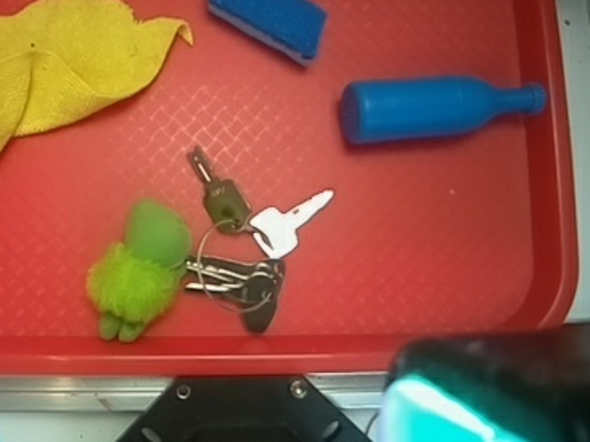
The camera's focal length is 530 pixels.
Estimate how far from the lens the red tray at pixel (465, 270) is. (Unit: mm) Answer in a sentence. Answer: Its depth is about 347 mm.
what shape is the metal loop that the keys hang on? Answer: a round ring
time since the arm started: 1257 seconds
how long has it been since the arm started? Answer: 1257 seconds
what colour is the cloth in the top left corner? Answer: the cloth is yellow.
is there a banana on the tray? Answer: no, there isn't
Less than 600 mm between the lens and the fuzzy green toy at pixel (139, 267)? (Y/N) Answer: Y
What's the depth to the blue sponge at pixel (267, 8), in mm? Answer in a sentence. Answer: The camera is 323 mm from the blue sponge at pixel (267, 8).
